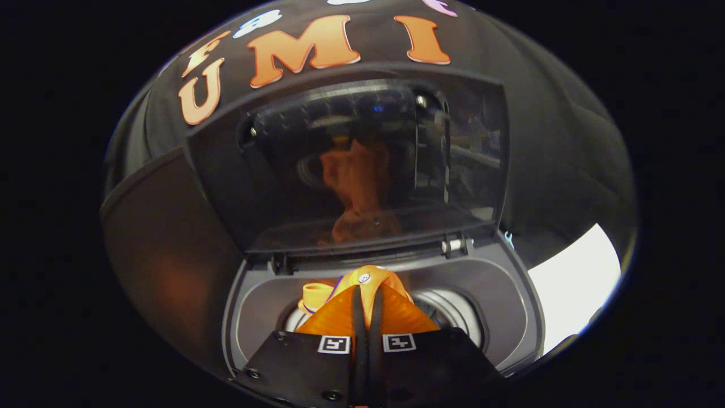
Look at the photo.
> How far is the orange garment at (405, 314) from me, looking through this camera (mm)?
Around 90 mm.
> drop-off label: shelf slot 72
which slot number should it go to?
it should go to shelf slot 72.
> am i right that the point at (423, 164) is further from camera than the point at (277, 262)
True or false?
False.
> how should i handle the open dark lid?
lower it gently, don't force the hinge
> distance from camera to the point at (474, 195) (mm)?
Around 203 mm.
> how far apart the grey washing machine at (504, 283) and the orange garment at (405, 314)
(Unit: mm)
Around 168 mm.
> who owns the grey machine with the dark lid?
can't tell from the photo
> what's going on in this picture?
a gripper with orange fingers is reaching toward a grey machine with its dark lid open, with a yellow item by the fingers and colourful letters on the dark surface above.
